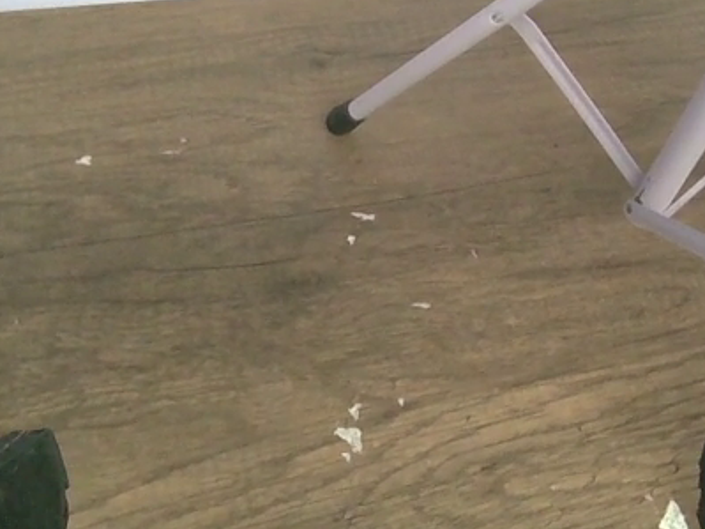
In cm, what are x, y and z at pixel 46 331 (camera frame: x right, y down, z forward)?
(-16.6, 3.6, 38.4)

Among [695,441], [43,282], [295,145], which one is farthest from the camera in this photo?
[295,145]

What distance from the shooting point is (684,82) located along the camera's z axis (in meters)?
0.515

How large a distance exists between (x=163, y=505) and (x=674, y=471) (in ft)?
0.834

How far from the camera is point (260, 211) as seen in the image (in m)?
0.433

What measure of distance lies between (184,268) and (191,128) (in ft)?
0.367

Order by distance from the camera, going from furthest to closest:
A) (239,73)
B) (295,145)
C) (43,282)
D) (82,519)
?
1. (239,73)
2. (295,145)
3. (43,282)
4. (82,519)

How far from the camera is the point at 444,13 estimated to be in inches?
21.61

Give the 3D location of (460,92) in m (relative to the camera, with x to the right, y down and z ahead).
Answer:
(0.079, -0.126, 0.498)

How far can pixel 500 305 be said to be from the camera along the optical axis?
1.322 feet

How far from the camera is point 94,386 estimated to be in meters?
0.368

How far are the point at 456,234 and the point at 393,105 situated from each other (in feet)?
0.385

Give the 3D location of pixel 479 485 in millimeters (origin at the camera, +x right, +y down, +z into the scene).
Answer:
(63, 109, 347)

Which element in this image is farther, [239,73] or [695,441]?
[239,73]

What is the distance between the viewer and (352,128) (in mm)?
462

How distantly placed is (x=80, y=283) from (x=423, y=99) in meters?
0.260

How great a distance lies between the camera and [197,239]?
1.377 ft

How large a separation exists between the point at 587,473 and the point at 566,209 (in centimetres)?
16.9

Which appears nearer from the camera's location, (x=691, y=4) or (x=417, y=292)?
(x=417, y=292)

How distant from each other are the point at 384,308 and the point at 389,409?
6.0 centimetres

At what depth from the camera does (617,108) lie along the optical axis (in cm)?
49.6

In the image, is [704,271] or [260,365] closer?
[260,365]

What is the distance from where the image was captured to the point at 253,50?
0.515 m
